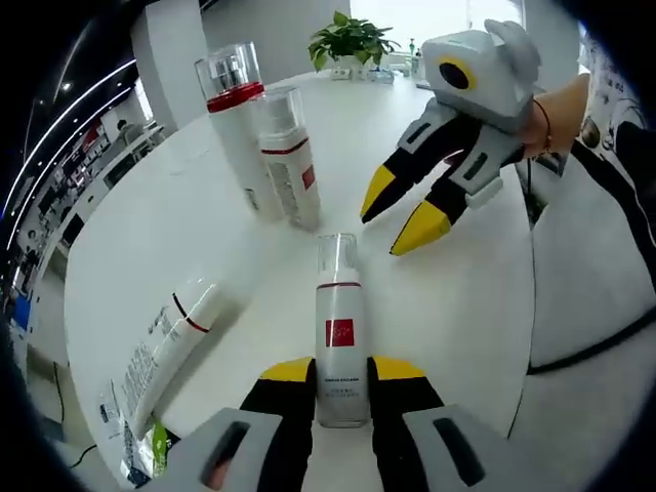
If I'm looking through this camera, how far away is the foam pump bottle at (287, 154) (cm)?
Approximately 12.7 cm.

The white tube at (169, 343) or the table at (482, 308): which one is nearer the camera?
The white tube.

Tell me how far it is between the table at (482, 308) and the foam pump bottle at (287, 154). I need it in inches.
roughly 7.0 in

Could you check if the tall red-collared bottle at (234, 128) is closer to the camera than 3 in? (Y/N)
N.

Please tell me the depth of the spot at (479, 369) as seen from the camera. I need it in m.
Roughly 0.111 m from the viewpoint.

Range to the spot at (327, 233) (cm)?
About 19.0 cm.

